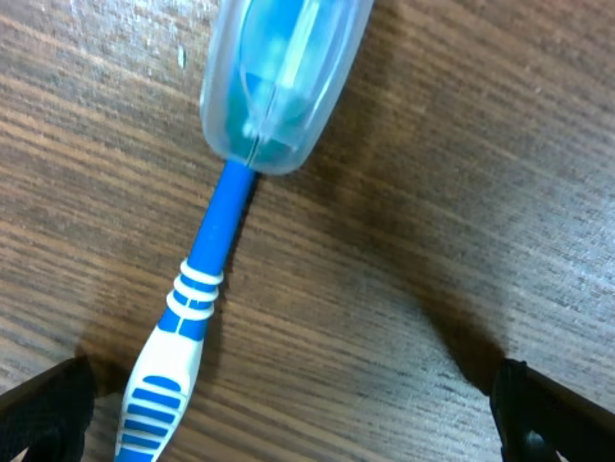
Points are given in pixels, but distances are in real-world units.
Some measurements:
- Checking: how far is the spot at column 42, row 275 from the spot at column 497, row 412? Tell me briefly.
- Best guess: 10.3 cm.
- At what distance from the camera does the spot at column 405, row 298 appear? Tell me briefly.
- Roughly 8.8 cm.
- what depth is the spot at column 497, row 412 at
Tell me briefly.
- Roughly 9.4 cm from the viewpoint.
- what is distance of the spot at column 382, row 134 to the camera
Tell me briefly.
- 7.5 cm from the camera.
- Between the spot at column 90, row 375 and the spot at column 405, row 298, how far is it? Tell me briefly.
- approx 7.2 cm
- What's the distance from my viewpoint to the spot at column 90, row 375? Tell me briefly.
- Around 9.2 cm.
